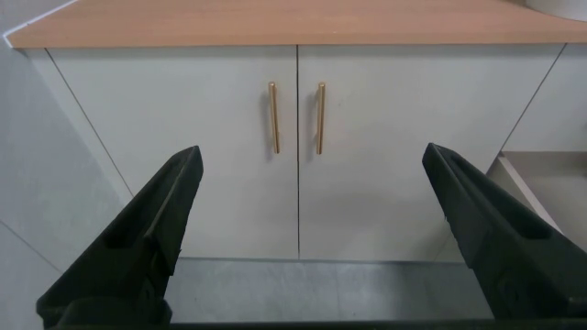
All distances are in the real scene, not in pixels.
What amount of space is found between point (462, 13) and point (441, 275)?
0.818 meters

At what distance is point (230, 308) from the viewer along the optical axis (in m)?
0.952

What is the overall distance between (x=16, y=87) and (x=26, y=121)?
0.176ft

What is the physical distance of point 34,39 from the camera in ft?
1.498

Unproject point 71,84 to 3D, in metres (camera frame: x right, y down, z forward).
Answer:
(-0.389, -0.150, 0.517)

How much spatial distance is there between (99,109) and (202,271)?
0.671 metres

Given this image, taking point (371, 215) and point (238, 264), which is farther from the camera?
point (238, 264)

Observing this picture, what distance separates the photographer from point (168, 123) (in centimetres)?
57.0

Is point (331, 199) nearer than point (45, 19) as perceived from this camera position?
No

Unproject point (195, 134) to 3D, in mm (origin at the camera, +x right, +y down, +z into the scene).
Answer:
(-192, -70, 589)

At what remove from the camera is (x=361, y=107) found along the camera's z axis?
539mm

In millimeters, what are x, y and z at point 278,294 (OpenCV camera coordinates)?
(-48, 412, 979)

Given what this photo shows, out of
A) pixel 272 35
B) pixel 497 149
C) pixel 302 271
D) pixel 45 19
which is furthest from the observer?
pixel 302 271

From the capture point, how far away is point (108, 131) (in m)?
0.587

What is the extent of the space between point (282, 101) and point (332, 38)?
0.142m

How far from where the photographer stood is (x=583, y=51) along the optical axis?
1.500 ft

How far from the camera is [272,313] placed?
93.8 centimetres

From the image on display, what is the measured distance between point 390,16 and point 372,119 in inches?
6.92

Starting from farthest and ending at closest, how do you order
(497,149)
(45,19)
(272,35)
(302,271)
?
(302,271) → (497,149) → (45,19) → (272,35)

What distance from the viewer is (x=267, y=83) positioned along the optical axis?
0.509 meters

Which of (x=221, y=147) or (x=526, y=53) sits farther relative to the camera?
(x=221, y=147)

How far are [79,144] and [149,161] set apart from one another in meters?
0.134

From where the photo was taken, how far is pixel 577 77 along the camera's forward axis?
48.8 cm
